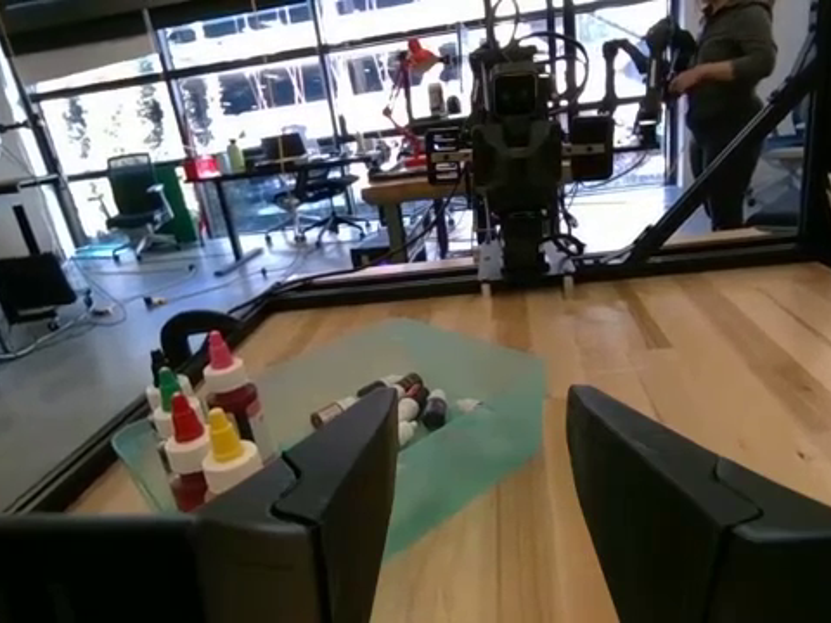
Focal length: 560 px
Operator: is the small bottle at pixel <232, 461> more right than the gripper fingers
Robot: no
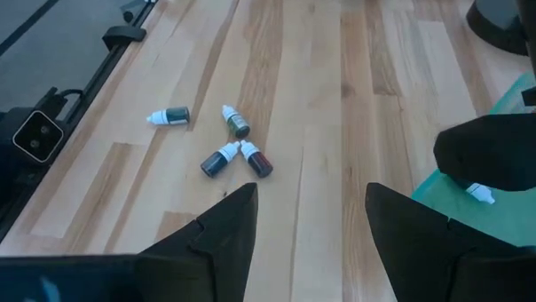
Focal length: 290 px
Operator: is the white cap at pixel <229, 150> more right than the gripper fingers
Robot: no
